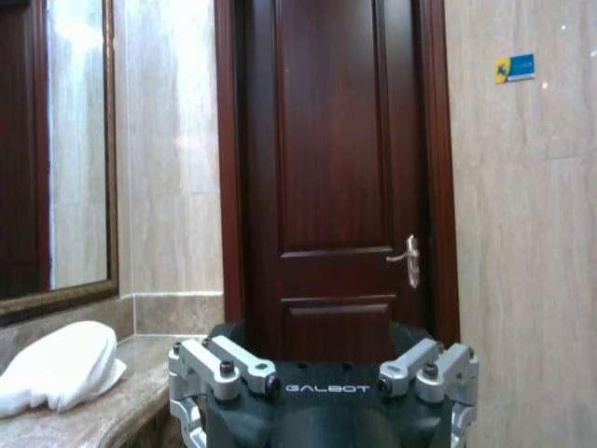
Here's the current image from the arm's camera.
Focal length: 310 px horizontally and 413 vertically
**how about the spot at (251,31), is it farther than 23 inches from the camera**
Yes.

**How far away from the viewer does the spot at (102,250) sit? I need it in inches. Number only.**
46.1

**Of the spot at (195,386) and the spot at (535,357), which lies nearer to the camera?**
spot at (195,386)

